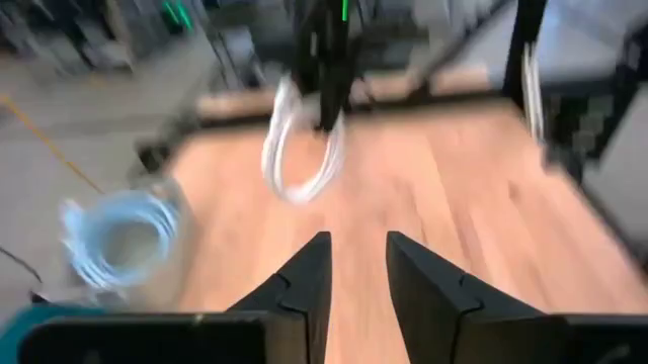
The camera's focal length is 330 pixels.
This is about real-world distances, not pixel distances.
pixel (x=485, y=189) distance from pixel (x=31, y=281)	213.3 cm
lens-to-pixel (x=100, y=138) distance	275.0 cm
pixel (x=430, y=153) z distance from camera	59.3 cm
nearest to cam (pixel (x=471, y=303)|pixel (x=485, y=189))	pixel (x=471, y=303)
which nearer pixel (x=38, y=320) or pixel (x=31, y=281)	pixel (x=38, y=320)
